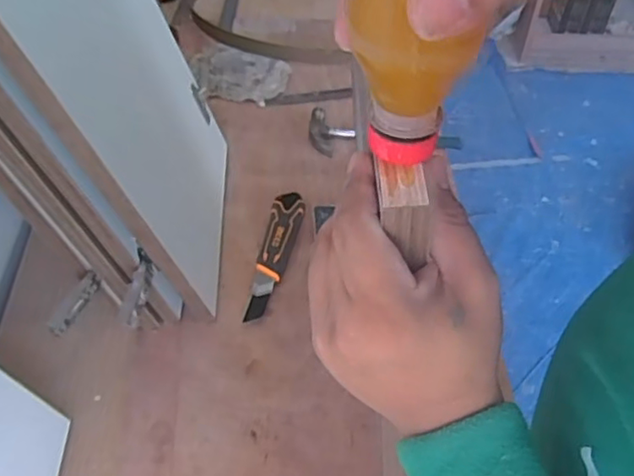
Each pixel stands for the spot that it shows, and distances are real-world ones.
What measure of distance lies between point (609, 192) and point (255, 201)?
1.450 metres

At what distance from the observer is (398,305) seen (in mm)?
245

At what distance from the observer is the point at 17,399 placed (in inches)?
25.87

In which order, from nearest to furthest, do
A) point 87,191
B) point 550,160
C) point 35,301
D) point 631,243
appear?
1. point 87,191
2. point 35,301
3. point 631,243
4. point 550,160

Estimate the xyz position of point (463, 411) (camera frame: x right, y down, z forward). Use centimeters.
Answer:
(6.6, 7.8, 26.3)

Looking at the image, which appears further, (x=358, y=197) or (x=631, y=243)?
(x=631, y=243)

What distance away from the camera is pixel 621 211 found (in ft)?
5.982

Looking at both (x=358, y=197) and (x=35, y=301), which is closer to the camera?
(x=358, y=197)

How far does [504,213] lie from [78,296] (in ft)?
4.573

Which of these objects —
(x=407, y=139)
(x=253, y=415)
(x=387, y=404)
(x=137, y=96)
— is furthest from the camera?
(x=137, y=96)

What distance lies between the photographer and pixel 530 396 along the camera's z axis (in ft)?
4.437

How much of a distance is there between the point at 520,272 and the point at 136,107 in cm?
114.8

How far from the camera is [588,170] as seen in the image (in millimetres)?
1934

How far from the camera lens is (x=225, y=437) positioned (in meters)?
0.666

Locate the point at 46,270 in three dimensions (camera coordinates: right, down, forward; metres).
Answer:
(-0.341, 0.045, 0.803)

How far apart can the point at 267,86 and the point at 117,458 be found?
2.266 ft

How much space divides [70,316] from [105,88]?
32.9 cm

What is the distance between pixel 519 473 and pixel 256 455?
446 mm

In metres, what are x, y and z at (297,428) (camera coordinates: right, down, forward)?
(-0.021, 0.213, 0.662)

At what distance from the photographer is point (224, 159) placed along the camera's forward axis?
952 millimetres

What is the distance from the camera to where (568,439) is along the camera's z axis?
0.290 meters

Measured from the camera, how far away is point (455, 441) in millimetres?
256
